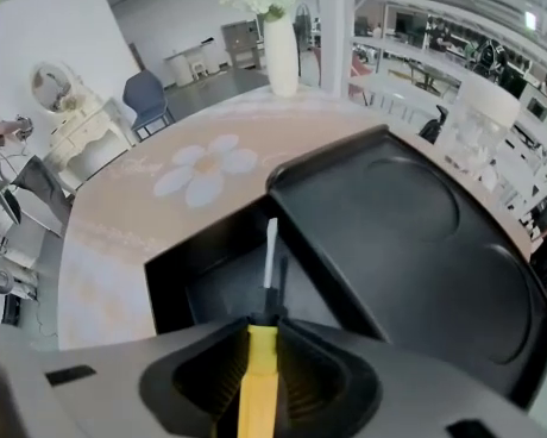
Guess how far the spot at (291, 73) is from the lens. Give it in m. It's roughly 0.372m from the lens.
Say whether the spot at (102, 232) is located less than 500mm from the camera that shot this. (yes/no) yes
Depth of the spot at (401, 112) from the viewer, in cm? Around 196.1cm.
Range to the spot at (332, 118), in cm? It's 33.8cm away.
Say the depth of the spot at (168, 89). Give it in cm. About 373.3cm.
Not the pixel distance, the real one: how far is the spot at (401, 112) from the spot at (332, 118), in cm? Roughly 258.2cm.
